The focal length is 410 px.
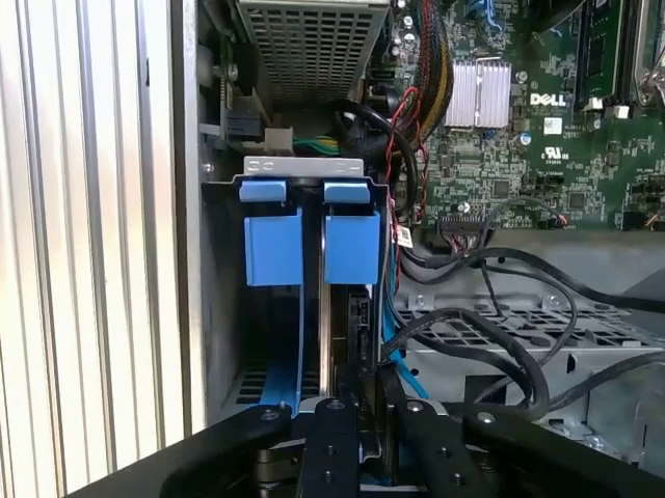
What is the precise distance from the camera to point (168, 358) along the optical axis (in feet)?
1.011

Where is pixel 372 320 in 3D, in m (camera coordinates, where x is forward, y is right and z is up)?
(0.166, 0.016, -0.026)

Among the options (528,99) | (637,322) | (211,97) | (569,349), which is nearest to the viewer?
(211,97)

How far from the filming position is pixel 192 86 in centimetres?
13.4

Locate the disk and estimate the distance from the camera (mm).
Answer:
(352,248), 156 mm

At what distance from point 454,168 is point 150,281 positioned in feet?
0.771

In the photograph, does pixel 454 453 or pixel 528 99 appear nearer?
pixel 454 453

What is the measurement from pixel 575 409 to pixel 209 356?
0.203 metres

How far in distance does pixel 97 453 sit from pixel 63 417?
0.037 m

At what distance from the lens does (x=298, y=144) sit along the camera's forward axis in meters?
0.211

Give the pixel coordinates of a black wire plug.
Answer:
(361, 323)

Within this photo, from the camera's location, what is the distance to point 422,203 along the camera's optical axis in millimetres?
290

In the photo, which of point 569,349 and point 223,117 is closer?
point 223,117

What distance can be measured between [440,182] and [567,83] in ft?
0.374

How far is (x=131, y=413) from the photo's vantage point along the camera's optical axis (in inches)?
12.21

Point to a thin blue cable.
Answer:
(414, 383)

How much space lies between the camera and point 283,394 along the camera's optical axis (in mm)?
206

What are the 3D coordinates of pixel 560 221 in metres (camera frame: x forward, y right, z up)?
(0.290, 0.162, 0.024)

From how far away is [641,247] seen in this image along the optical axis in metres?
0.321

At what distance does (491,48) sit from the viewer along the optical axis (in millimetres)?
282
